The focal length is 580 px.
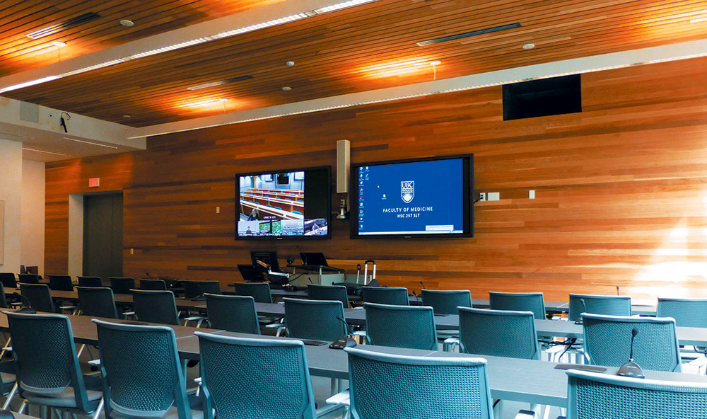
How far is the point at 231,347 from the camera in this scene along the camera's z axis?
87.3 inches

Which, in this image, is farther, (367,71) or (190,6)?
(367,71)

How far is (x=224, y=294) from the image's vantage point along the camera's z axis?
637 centimetres

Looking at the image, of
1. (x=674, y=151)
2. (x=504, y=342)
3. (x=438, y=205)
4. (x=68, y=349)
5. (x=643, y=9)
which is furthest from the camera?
(x=438, y=205)

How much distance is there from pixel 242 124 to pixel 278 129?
911 mm

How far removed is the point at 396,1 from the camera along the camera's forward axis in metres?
5.82

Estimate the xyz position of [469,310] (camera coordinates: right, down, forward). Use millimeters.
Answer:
(704, 610, 3488)

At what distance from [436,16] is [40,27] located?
14.8ft

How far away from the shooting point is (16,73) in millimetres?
7734

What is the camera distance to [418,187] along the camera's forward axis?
349 inches

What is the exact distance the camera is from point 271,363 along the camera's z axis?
2148mm

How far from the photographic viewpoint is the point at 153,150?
40.0ft

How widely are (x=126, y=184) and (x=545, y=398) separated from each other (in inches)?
475

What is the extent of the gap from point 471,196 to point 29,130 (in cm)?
785

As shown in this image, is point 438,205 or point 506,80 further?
point 438,205

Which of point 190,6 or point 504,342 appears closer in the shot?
point 504,342

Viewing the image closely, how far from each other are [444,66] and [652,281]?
3928 millimetres

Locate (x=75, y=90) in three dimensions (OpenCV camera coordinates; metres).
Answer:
(-4.40, -1.89, 9.12)

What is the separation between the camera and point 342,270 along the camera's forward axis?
889 cm

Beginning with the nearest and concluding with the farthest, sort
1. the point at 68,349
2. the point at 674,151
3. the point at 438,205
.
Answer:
the point at 68,349 → the point at 674,151 → the point at 438,205

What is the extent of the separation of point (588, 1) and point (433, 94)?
2.70 m

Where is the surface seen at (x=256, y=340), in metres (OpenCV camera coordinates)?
(-0.36, 0.49, 2.15)

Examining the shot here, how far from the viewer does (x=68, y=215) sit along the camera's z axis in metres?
13.5
